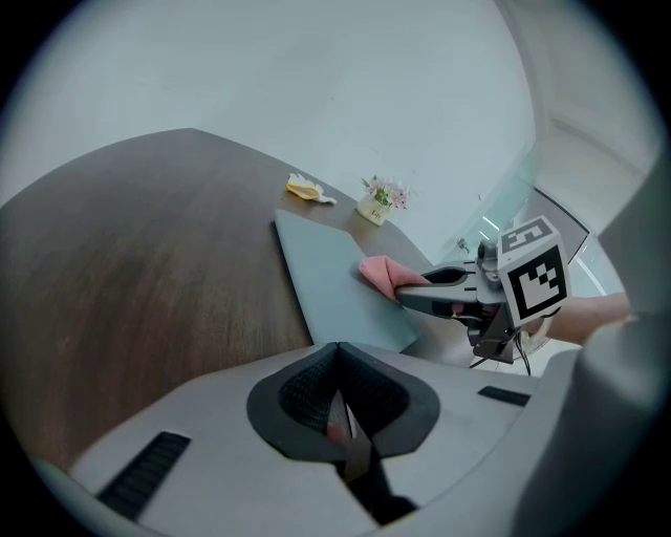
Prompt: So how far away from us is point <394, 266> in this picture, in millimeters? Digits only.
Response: 207

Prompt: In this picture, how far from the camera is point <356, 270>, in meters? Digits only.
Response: 0.229

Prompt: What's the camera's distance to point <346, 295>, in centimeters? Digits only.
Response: 17.7

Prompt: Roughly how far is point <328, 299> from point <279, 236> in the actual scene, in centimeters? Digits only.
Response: 9.9

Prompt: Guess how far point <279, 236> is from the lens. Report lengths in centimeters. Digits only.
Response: 18.7

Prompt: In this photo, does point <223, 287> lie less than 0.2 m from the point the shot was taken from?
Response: yep

